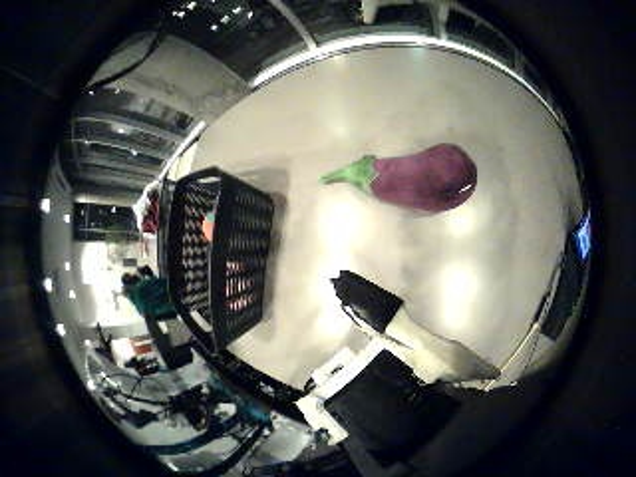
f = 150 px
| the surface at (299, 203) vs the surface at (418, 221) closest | surface at (418, 221) |
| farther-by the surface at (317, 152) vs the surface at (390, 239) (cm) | 5.9 |
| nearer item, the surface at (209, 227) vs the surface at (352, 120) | surface at (352, 120) |
